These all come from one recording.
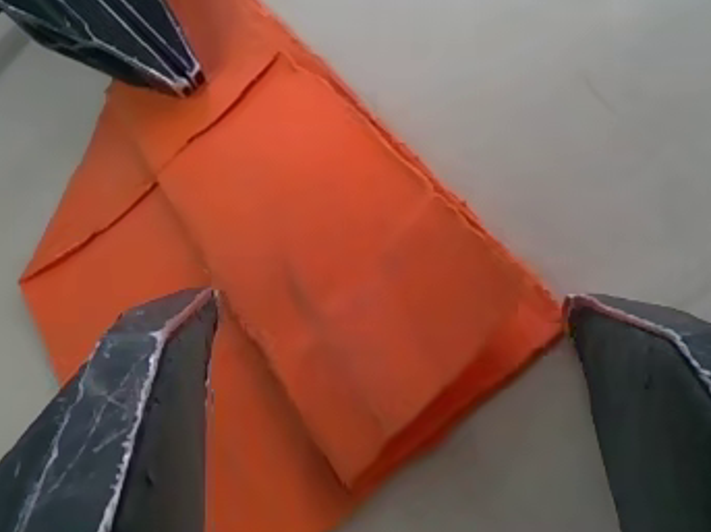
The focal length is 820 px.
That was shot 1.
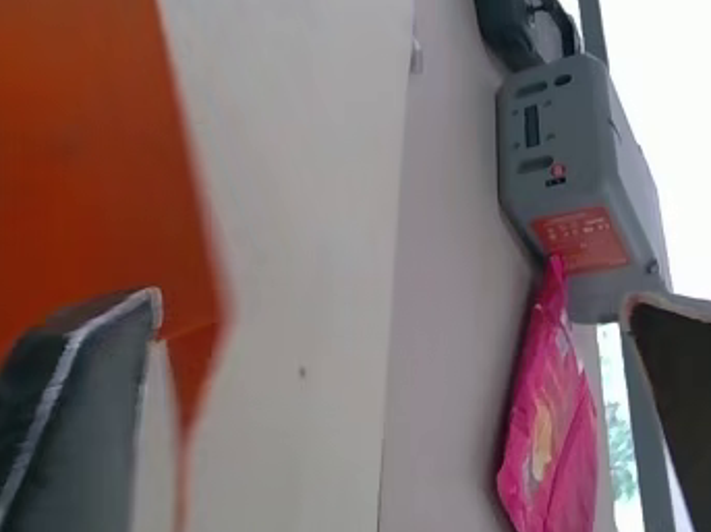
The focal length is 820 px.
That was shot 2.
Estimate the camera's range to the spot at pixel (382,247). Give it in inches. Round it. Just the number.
14

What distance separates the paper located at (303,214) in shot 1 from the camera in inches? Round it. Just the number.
5

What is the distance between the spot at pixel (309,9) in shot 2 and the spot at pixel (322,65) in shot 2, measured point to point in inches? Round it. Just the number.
1

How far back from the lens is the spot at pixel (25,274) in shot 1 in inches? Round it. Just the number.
6

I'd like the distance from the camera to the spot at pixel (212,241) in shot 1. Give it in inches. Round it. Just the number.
5

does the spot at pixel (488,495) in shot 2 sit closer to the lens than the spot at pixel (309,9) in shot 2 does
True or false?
false

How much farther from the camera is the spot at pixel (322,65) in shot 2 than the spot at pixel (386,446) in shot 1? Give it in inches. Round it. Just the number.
9

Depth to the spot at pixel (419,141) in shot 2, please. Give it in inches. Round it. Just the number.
17

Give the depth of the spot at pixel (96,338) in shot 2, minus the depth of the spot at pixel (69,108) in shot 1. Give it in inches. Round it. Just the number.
-4

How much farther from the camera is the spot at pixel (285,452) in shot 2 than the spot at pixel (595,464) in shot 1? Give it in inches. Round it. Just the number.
6

